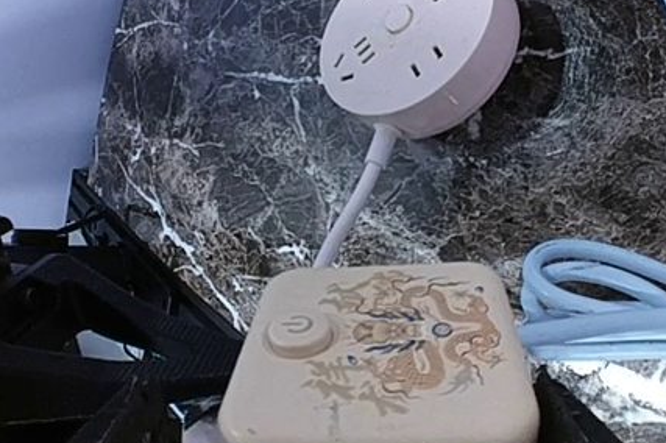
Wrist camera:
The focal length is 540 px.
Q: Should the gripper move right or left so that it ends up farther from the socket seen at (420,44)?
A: left
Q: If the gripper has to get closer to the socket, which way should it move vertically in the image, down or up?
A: up
